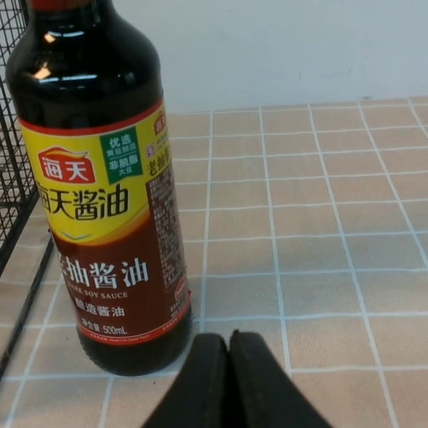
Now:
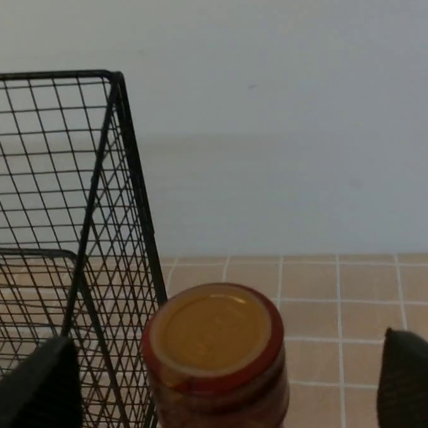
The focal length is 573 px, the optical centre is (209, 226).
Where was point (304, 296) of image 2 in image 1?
[179, 135]
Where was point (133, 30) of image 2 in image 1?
out of view
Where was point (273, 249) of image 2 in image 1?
hidden
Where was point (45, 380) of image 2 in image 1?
on the gripper
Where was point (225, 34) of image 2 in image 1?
out of view
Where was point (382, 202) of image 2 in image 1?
[245, 54]
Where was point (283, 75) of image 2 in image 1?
out of view
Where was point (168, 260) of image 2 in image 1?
hidden
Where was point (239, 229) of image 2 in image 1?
hidden
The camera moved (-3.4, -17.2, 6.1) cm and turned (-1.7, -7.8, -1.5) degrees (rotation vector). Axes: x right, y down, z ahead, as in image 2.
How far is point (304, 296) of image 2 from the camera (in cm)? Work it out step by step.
Match in image 1: (179, 135)
Lens distortion: small
Corrected for the turn = (179, 135) rotated by (1.7, 7.8, 1.5) degrees = (260, 117)
Disparity in y = 117 - 296 = -179 px
Pixels from centre = 117 - 226 = -109 px
Depth = (focal length * move down - pixels from centre * move ahead) / disparity = (573 * (-17.2) - (-109) * 6.1) / (-179) = (-9855.6 - (-664.9)) / (-179) = -9190.7 / (-179) = 51.3 cm
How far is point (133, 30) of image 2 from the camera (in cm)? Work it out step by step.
Match in image 1: out of view, so can't triangulate
Depth ≈ 44.3 cm
